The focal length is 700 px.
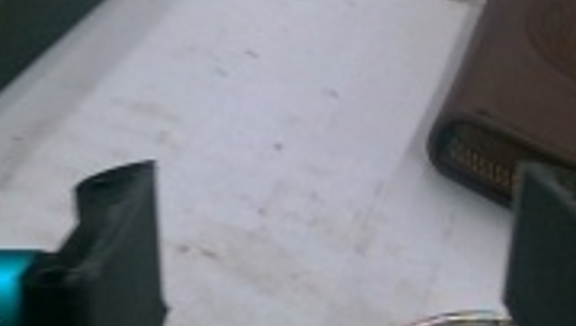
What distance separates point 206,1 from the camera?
263 millimetres

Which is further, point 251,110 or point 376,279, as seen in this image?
point 251,110

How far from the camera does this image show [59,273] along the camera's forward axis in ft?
0.256

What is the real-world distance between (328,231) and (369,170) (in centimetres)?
2.8

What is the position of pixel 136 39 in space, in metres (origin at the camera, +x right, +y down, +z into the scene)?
(-0.053, -0.042, 0.242)

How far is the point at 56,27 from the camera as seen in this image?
23.2 cm

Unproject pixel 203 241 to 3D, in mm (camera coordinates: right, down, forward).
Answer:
(-23, 22, 188)

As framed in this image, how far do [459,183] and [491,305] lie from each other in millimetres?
43

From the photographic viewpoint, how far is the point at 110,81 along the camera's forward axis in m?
0.227

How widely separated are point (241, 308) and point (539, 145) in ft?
0.301

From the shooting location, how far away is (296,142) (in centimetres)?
21.8

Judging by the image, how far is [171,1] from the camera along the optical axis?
0.853ft

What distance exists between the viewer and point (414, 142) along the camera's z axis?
0.734 feet

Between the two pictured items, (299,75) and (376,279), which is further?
(299,75)

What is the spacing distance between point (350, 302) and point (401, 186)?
4.5cm

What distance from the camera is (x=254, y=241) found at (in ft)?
0.623

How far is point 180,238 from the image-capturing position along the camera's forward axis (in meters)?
0.188

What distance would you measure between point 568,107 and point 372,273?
0.075 metres

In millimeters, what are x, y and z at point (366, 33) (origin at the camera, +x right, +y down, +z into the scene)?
(29, -47, 261)

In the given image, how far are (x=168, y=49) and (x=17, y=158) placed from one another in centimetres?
6.7
